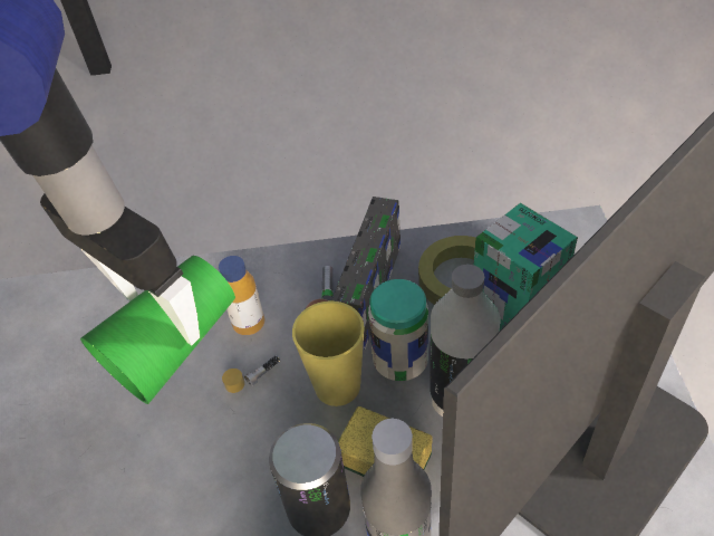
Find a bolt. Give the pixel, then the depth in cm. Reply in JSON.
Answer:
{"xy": [261, 371], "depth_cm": 85.1}

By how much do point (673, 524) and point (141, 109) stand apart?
2.008 m

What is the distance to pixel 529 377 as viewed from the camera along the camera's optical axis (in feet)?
1.375

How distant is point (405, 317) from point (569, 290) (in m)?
0.374

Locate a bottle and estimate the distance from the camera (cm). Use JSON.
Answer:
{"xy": [459, 328], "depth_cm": 68.7}

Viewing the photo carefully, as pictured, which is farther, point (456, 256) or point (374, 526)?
point (456, 256)

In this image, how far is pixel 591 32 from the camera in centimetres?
239.0

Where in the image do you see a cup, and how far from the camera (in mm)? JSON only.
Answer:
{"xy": [154, 334], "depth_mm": 551}

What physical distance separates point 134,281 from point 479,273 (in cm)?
32.3

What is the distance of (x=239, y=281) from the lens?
33.00 inches

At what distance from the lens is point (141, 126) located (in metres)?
2.226

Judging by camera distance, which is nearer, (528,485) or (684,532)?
(528,485)

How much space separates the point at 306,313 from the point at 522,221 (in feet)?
0.811

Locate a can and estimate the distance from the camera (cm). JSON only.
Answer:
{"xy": [310, 479], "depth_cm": 63.9}

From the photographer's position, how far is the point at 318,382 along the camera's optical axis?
786mm

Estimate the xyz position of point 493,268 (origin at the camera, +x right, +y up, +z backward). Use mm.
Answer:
(138, -1, -730)

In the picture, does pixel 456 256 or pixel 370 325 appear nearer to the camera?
pixel 370 325

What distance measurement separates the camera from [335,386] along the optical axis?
78.6cm

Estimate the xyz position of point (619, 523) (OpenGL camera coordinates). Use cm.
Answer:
(25.7, -24.9, -70.6)

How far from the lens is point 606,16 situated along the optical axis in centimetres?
245.1

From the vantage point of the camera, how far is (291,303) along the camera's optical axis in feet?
3.055
